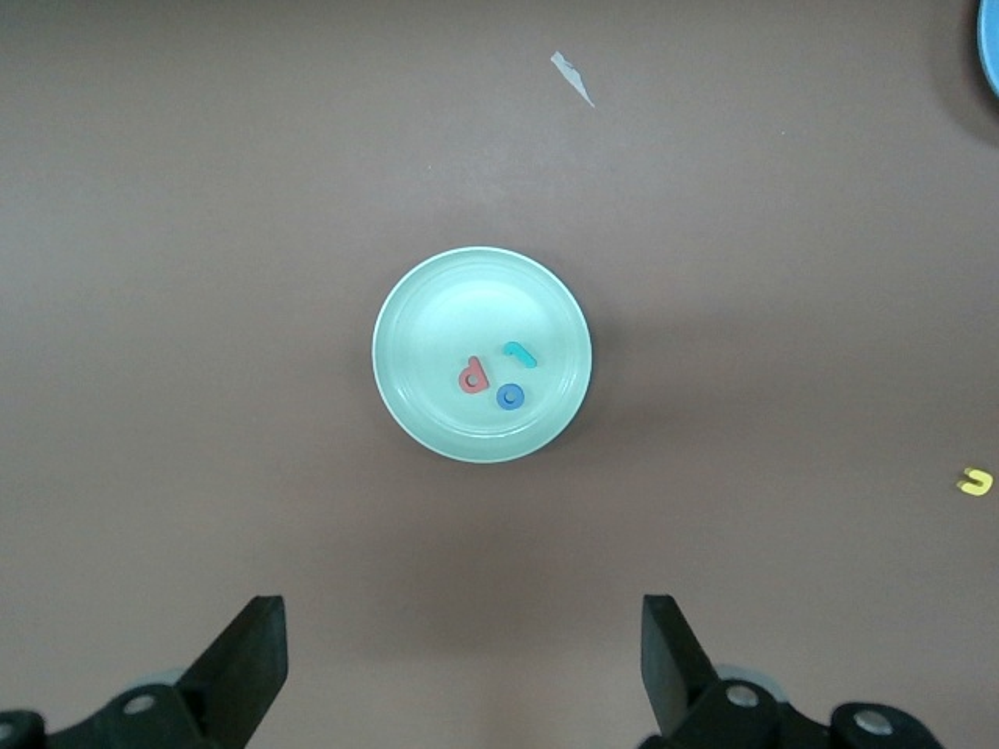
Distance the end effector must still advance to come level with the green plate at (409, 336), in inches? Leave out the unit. 15.8
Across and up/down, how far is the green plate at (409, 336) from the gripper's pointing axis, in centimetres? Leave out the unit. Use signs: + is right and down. -7.7, -6.9
